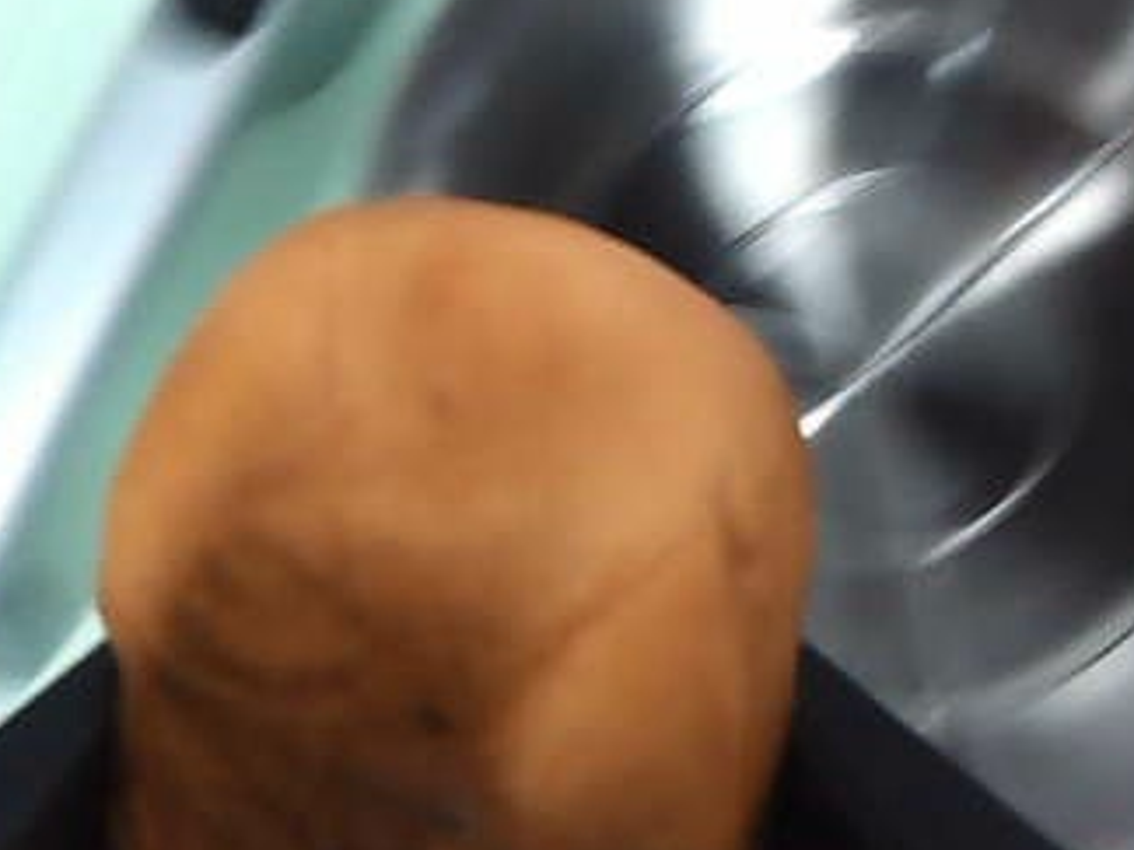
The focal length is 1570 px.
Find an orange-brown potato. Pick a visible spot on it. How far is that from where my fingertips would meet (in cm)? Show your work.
Where the fingertips would meet: at (440, 681), depth ≈ 12.3 cm
Orange-brown potato: at (456, 550), depth ≈ 9.8 cm
Forward = object depth - fingertip depth = 9.8 - 12.3 = -2.5 cm
Right of the fingertips ≈ 0.1 cm
Down from the fingertips ≈ -1.4 cm
Distance = √(forward² + right² + down²) = √((-2.5)² + 0.1² + (-1.4)²) = 2.9 cm
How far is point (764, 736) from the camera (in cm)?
9.9
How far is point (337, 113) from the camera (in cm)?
27.4
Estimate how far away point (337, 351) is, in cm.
10.7
